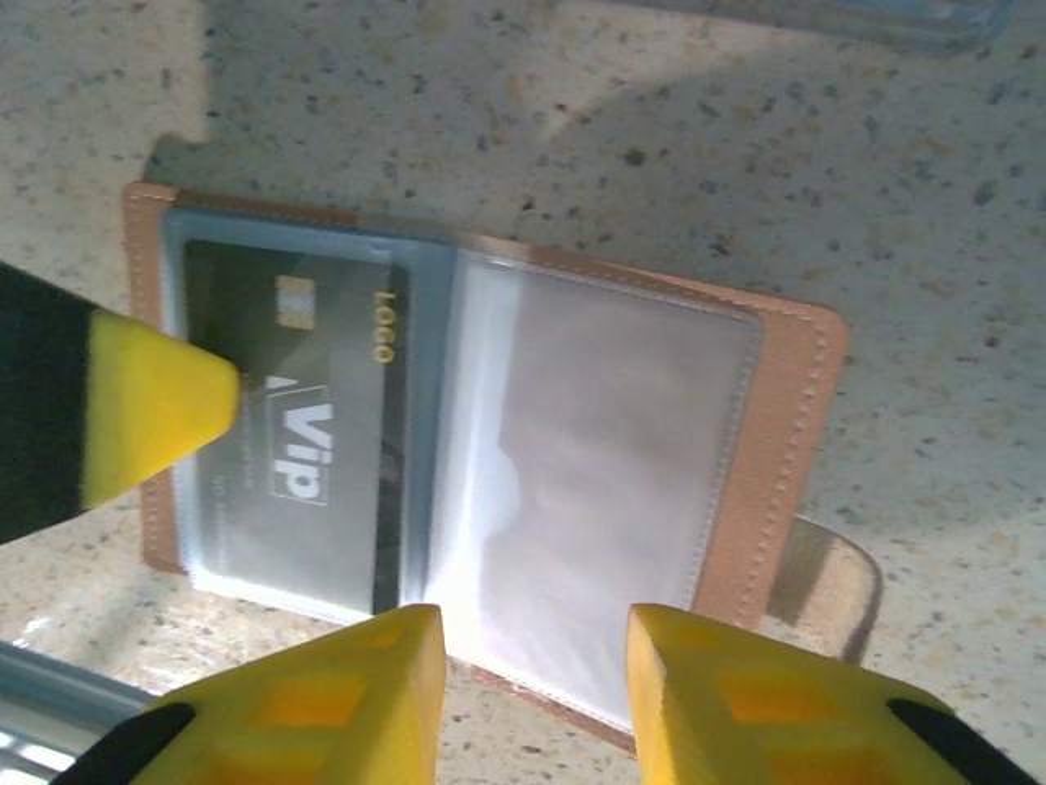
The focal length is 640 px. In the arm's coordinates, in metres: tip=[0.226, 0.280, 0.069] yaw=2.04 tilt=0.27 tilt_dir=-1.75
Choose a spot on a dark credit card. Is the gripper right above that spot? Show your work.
Dark credit card: at (309, 491)
Where the gripper would land: (579, 498)
Offset right in the picture ≈ -0.063 m
Offset up in the picture ≈ -0.003 m
Picture right, in the arm's axes = (cos(yaw), sin(yaw)) = (cos(2.04), sin(2.04)) = (-0.452, 0.892)
Picture up, in the arm's axes = (-sin(yaw), cos(yaw)) = (-0.892, -0.452)
Move = offset right × picture right + offset up × picture up = -0.063 × (-0.452, 0.892) + (-0.003) × (-0.892, -0.452) = (0.031, -0.055) m
Goal = tip + move = (0.226, 0.280) + (0.031, -0.055) = (0.257, 0.225) m
Distance to move = √(0.031² + (-0.055)²) = 0.063 m
Lined up (within 0.02 m)? 0.063 ≥ 0.02, so no
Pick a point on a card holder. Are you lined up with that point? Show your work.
Card holder: at (795, 393)
Where the gripper would land: (579, 498)
Offset right in the picture ≈ 0.041 m
Offset up in the picture ≈ 0.025 m
Picture right, in the arm's axes = (cos(yaw), sin(yaw)) = (cos(2.04), sin(2.04)) = (-0.452, 0.892)
Picture up, in the arm's axes = (-sin(yaw), cos(yaw)) = (-0.892, -0.452)
Move = offset right × picture right + offset up × picture up = 0.041 × (-0.452, 0.892) + 0.025 × (-0.892, -0.452) = (-0.041, 0.025) m
Goal = tip + move = (0.226, 0.280) + (-0.041, 0.025) = (0.185, 0.305) m
Distance to move = √((-0.041)² + 0.025²) = 0.048 m
Lined up (within 0.02 m)? 0.048 ≥ 0.02, so no
